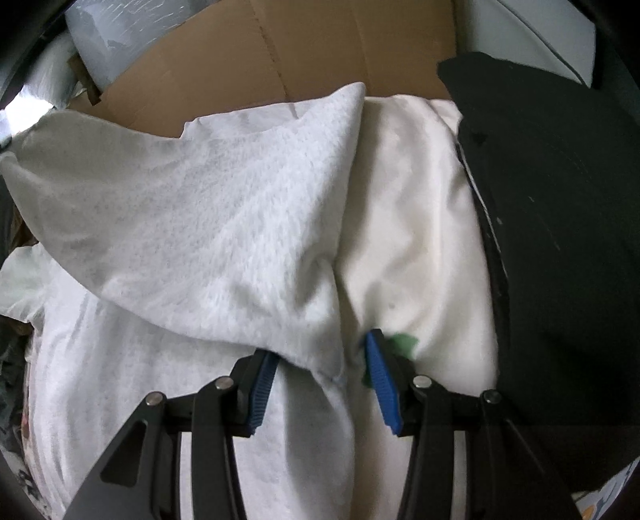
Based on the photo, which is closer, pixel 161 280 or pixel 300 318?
pixel 300 318

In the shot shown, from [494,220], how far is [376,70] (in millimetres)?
239

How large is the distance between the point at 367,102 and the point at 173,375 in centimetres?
30.0

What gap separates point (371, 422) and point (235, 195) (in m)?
0.18

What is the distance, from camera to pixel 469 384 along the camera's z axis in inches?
3.65

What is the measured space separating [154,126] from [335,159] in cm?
51.4

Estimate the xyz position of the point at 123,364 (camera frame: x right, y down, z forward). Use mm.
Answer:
(-158, 73, 137)

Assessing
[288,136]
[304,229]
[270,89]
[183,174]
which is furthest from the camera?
[270,89]

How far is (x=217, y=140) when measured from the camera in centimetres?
24.0

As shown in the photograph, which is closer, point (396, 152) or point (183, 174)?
point (396, 152)

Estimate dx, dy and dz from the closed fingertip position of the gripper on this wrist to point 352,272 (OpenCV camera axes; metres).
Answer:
(0.014, -0.036, 0.000)

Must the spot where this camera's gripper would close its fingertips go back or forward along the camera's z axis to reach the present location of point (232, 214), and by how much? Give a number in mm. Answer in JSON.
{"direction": "forward", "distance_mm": 48}

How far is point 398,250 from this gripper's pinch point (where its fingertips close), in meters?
0.06

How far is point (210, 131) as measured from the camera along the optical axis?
0.851 ft

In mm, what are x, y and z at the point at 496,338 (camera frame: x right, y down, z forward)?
(86, 33, 97)

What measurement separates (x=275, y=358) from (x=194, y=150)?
27.0 cm

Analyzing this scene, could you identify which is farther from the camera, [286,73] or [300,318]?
[286,73]

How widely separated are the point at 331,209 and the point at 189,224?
5.05 inches

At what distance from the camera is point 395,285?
0.12 meters

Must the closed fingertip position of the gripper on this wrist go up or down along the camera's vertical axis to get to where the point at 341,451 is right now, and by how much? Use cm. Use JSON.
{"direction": "down", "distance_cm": 4.9}

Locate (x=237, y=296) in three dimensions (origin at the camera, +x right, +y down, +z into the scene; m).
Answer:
(-0.049, 0.014, 0.135)

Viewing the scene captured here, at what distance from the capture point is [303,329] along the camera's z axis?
115mm

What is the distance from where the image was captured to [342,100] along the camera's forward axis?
182 millimetres

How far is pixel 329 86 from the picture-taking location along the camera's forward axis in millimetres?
253

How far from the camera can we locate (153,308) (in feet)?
0.48

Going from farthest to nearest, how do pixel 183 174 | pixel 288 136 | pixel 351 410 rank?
pixel 183 174, pixel 288 136, pixel 351 410

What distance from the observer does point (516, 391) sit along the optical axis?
6.5cm
